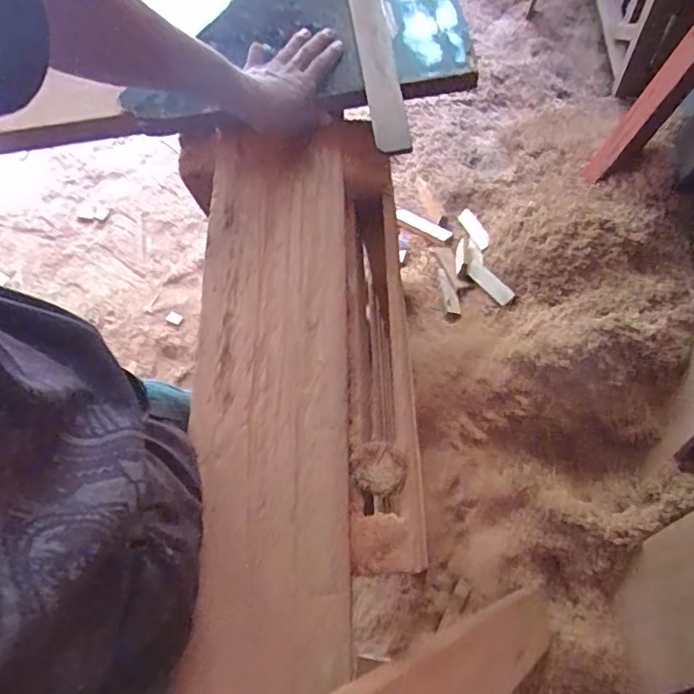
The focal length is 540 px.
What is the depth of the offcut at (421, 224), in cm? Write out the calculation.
Edges: (395, 214), (451, 240)
True size ~ 15.1 cm
Apparent size = sqrt((451 - 395)**2 + (240 - 214)**2) = 62 px
Depth = focal length * true size / apparent size = 540 * 15.1 / 62 = 131.5 cm
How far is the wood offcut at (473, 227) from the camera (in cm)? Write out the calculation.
Edges: (461, 212), (487, 248)
True size ~ 10.4 cm
Apparent size = sqrt((487 - 461)**2 + (248 - 212)**2) = 44 px
Depth = focal length * true size / apparent size = 540 * 10.4 / 44 = 127.6 cm
